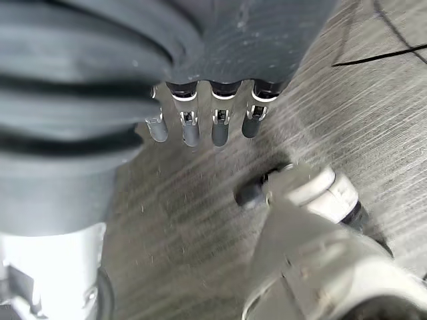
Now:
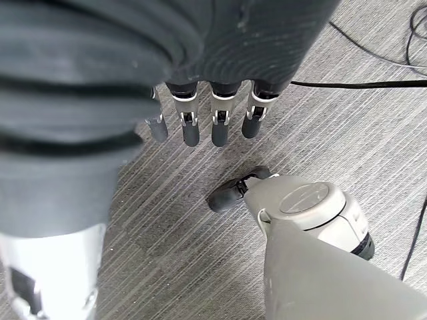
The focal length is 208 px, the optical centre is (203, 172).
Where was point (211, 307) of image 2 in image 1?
[216, 280]
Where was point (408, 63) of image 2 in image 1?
out of view
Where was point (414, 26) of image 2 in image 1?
out of view
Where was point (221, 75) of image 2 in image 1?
on the gripper
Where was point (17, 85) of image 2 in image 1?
on the gripper
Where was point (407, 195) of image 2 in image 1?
out of view
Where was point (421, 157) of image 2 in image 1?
out of view
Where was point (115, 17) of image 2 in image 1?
on the gripper
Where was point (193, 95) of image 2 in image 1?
on the gripper
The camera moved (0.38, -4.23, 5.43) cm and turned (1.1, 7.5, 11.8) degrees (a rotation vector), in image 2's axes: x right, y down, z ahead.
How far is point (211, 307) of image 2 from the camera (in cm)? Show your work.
Same point in image 1: (216, 280)
Lens distortion: small
Corrected for the turn = (216, 280) rotated by (-1.1, -7.5, -11.8) degrees = (211, 282)
Parallax in y = 282 - 307 = -25 px
Pixels from centre = 282 - 172 = 110 px
Depth = (focal length * move down - pixels from centre * move ahead) / parallax = (208 * (-4.23) - 110 * 5.43) / (-25) = (-879.84 - 597.3) / (-25) = -1477.14 / (-25) = 59.1 cm
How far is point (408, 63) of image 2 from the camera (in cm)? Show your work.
Same point in image 1: out of view, so can't triangulate
Estimated depth: about 48.8 cm
